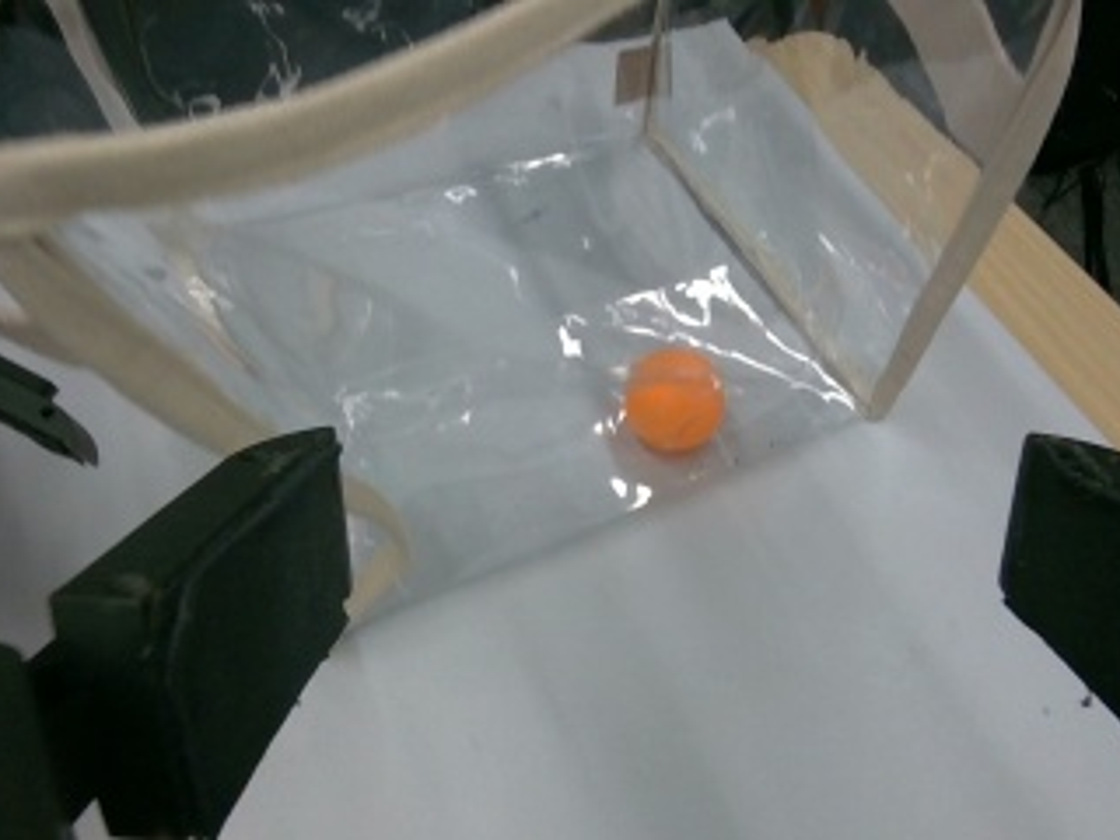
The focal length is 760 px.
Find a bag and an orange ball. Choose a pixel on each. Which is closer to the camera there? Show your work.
Bag: pixel (404, 253), depth: about 35.5 cm
Orange ball: pixel (670, 393), depth: about 29.1 cm
Comparison: 29.1 < 35.5
Closer: orange ball
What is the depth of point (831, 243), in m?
0.386
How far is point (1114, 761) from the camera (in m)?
0.264
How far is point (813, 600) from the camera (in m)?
0.284
